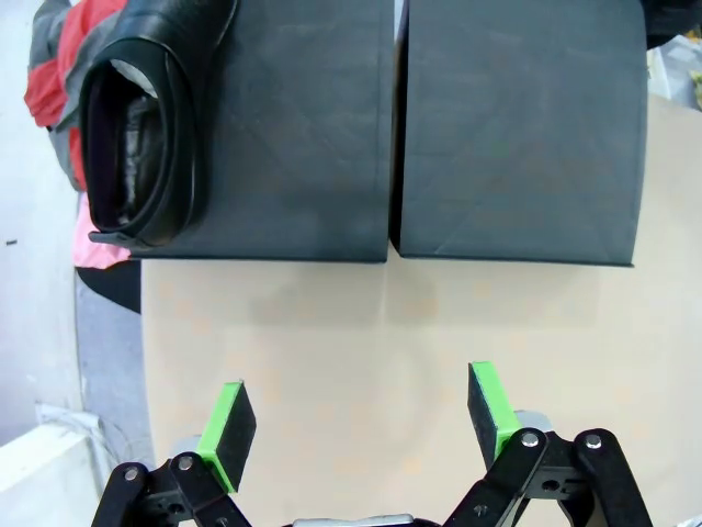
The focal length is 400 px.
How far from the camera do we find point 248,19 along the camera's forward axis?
0.252m

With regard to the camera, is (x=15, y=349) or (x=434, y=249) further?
(x=15, y=349)

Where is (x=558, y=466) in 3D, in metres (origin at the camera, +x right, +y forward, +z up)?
(0.051, 0.082, -0.049)

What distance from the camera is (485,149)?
275 millimetres

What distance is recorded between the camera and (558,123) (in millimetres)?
266

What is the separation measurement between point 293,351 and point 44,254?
1.547 metres

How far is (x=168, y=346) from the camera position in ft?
1.195

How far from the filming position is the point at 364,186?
0.283 m

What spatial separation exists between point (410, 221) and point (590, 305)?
223 millimetres

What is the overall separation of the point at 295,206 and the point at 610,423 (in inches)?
15.94

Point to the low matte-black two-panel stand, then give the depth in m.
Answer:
(516,131), 0.270 m

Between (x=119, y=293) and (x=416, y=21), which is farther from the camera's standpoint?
(x=119, y=293)

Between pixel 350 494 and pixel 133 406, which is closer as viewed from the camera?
pixel 350 494

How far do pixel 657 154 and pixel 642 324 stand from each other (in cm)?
19.5

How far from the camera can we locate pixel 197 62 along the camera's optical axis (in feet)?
0.686

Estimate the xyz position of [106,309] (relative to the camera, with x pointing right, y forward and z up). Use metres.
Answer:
(-0.917, 1.274, -0.146)

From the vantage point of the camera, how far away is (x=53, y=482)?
3.233 feet

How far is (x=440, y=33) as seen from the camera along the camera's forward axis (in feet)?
0.823
